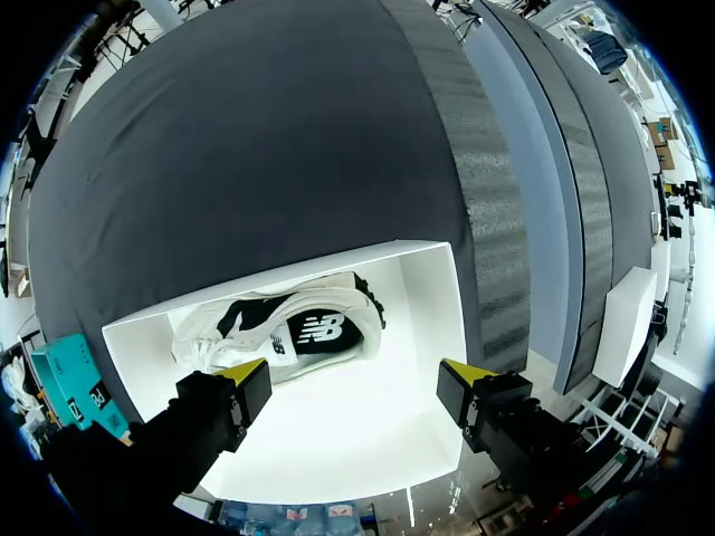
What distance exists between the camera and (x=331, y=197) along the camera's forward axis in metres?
0.289

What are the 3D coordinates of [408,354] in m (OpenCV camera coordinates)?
(0.077, 0.118, 0.325)

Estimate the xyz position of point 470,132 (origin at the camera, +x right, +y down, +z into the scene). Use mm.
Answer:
(184, -225, 293)

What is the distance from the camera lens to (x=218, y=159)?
0.863 ft

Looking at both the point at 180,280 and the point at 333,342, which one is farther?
the point at 180,280

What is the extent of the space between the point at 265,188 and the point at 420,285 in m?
0.227

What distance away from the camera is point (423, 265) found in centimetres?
22.4

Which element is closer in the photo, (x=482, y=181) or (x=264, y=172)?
(x=264, y=172)

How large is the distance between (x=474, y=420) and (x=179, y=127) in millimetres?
470

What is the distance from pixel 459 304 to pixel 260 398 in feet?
0.498

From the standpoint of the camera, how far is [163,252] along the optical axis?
10.69 inches

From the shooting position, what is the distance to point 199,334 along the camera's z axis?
0.228 meters

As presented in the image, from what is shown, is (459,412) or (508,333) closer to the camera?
(459,412)

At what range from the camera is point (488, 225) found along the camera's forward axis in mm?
316

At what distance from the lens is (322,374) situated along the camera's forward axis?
0.317 m

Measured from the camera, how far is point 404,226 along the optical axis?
0.995ft

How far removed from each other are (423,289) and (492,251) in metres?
0.170

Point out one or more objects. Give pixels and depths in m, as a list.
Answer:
- white box [425,323]: 0.266 m
